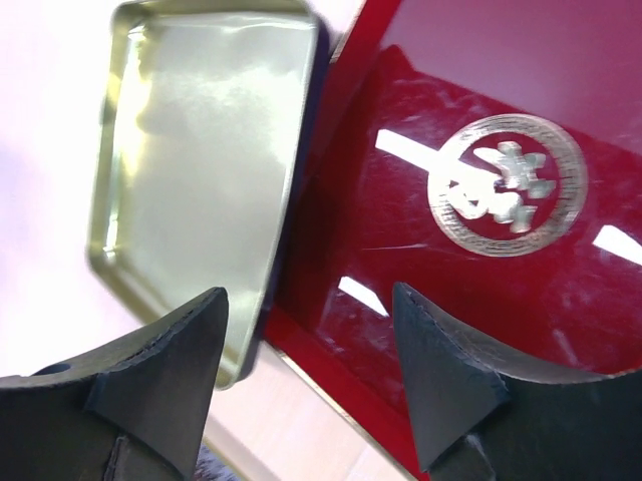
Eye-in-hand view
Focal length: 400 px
**Less than 13 inches from the camera: is that where the spot at (x=183, y=227) is?**
Yes

**Roughly how far is the spot at (x=492, y=34) from the spot at (x=32, y=391) in the actual scene? Round it.**
7 inches

**Which is nearer to us in this shot, the spot at (x=374, y=355) or the spot at (x=32, y=391)?**
The spot at (x=32, y=391)

**Check: the spot at (x=328, y=313) nearer than 6 inches to camera?**
No

**What's the spatial distance between the spot at (x=328, y=313) and the spot at (x=459, y=425)? Round it.**
5 inches

**ok so the spot at (x=492, y=34) and the spot at (x=459, y=425), which one is further away from the camera in this shot**
The spot at (x=492, y=34)

**Let me know the depth of the spot at (x=358, y=29). Round it.**
7 inches

